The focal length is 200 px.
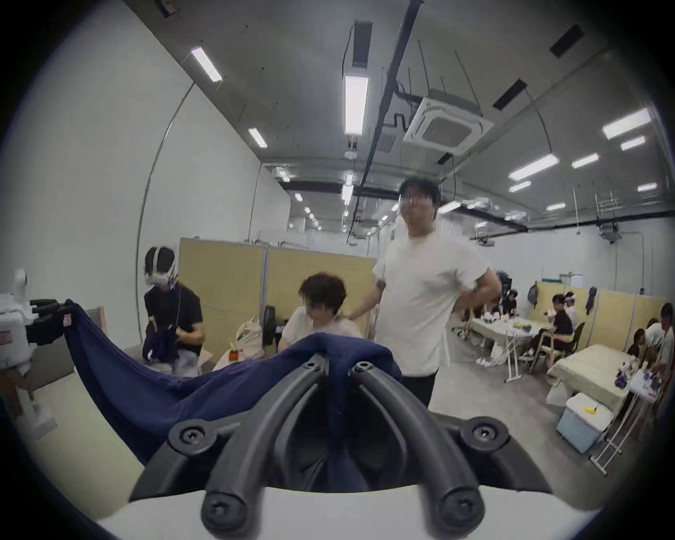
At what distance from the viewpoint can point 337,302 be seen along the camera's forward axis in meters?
1.098

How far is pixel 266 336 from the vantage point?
1.533 metres

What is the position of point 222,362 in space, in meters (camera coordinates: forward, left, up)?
(1.486, 1.035, -0.826)

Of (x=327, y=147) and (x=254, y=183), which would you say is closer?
(x=254, y=183)

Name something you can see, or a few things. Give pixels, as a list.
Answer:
- cloth [338, 359]

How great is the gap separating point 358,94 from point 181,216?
2502 mm

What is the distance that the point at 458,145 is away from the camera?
2.270 metres

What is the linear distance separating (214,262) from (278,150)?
6.215 metres

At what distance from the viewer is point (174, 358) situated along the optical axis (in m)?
0.916

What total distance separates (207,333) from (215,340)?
11.9 cm

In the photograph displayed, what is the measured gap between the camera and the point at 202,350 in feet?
4.349

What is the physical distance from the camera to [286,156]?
654.2 centimetres

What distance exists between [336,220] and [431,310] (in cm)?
619.5

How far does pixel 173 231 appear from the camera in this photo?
1.576m

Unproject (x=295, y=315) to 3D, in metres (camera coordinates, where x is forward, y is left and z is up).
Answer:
(1.263, 0.274, -0.293)

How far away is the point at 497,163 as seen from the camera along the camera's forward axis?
4.374 m

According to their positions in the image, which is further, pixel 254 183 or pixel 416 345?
pixel 254 183
